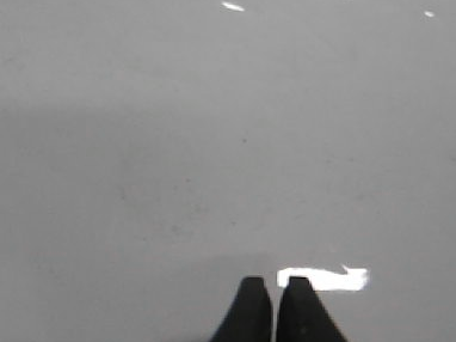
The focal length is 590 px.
Question: What is the distance between the camera and the whiteboard at (253, 128)?
Answer: 15.7 cm

Question: Sighting down the gripper, is the whiteboard at (253, 128) within 4 cm of that line? Reply YES or NO.
Answer: YES

